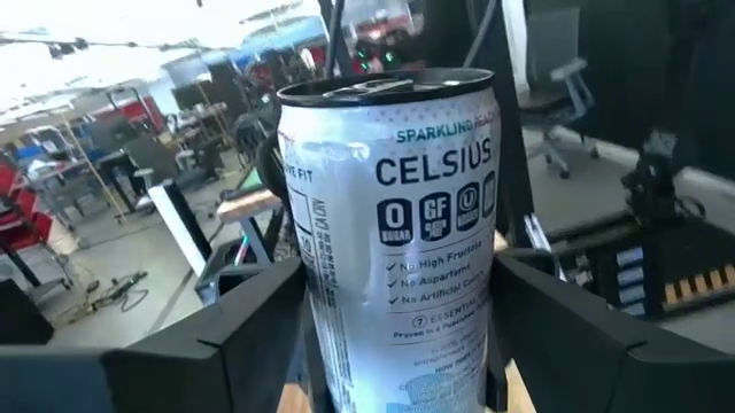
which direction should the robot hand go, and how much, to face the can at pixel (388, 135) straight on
left 0.6 centimetres; up 4.4 centimetres

